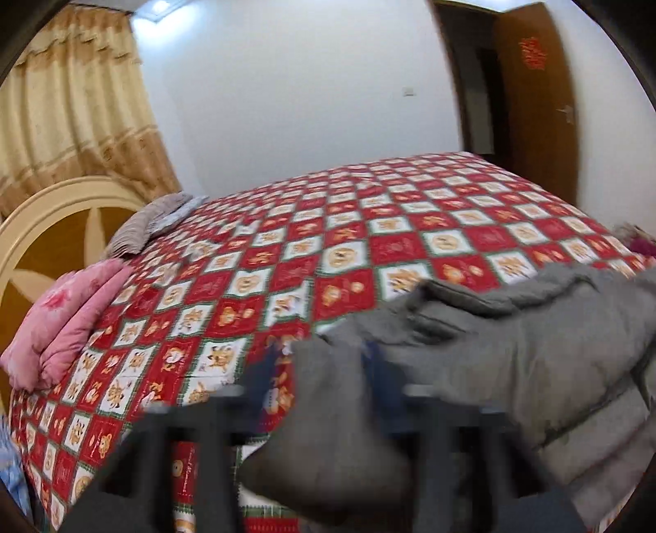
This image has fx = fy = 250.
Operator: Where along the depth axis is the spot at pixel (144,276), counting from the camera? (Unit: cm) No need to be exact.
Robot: 66 centimetres
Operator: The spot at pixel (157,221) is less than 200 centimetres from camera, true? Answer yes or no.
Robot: Yes
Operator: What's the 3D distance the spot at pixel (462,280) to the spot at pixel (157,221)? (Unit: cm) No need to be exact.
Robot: 132 centimetres
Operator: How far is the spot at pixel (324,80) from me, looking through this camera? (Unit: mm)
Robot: 1627 millimetres
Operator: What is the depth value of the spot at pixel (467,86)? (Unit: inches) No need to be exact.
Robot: 100 inches
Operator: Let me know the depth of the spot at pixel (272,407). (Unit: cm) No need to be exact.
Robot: 25 centimetres
